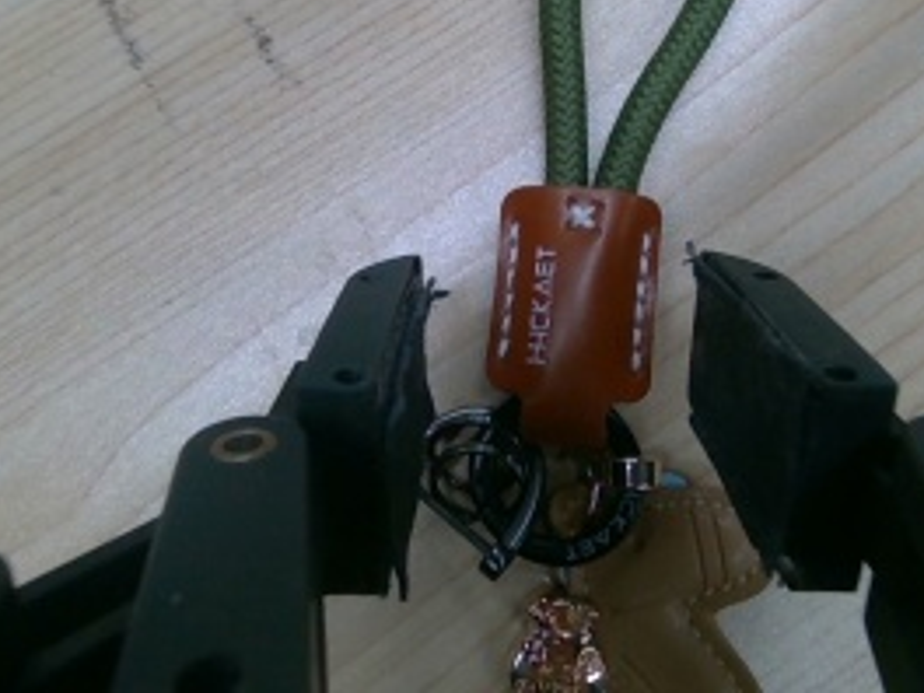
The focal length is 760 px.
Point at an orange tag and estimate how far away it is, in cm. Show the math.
Pixel: (579, 232)
Opposite edges: (563, 447), (581, 192)
Span in pixels = sqrt((581 - 563)^2 + (447 - 192)^2) = 256 px
True span ≈ 3.9 cm
Distance from the camera = focal length * true span / span in pixels = 760 * 3.9 / 256 = 11.6 cm
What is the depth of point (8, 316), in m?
0.13
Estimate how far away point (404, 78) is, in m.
0.13
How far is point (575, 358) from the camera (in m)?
0.12
